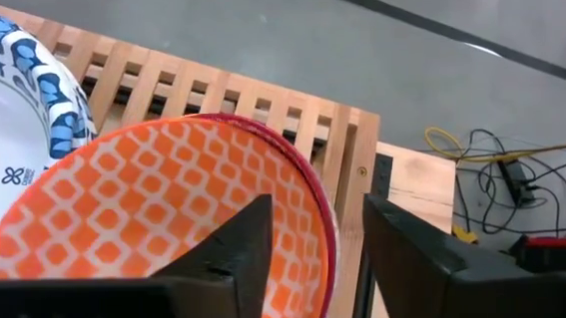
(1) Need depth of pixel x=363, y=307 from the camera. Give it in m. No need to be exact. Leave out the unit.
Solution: 0.26
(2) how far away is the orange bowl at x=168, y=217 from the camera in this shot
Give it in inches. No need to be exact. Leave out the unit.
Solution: 6
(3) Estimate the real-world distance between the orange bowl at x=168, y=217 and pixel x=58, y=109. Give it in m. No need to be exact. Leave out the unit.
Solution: 0.11
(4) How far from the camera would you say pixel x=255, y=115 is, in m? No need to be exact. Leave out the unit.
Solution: 0.28
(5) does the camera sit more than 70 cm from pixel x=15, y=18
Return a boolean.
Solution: false
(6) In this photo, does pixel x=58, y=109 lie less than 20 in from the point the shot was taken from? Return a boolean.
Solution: true
